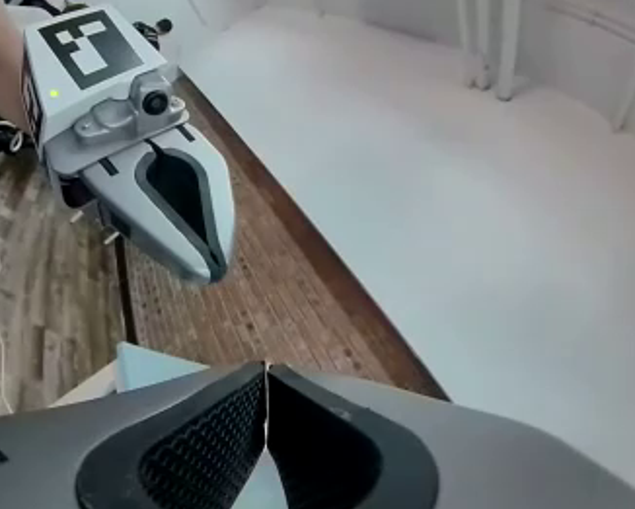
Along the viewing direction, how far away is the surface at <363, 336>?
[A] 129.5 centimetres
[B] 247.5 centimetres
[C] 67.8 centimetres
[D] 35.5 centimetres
A
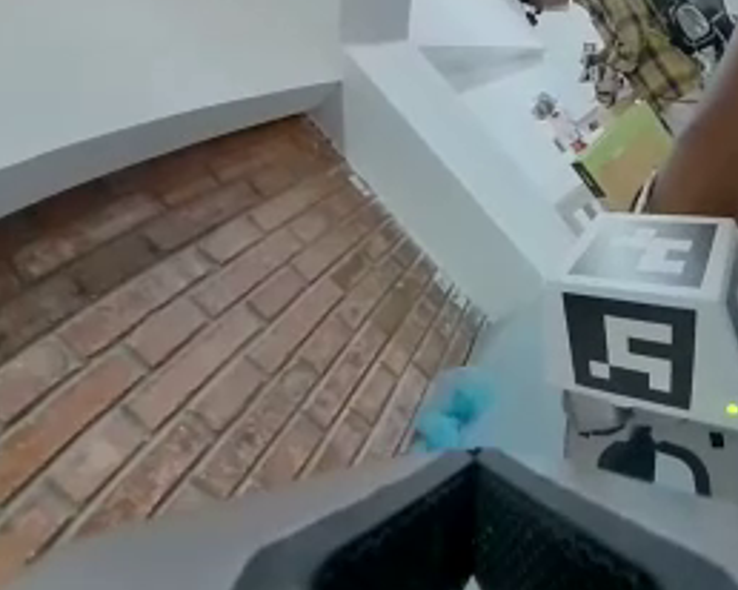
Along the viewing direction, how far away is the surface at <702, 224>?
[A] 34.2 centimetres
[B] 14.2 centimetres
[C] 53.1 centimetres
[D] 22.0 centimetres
B
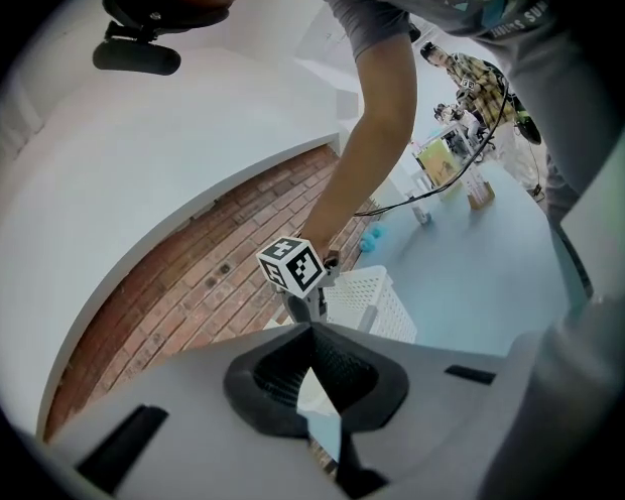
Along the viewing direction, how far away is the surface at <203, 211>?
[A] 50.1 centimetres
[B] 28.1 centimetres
A
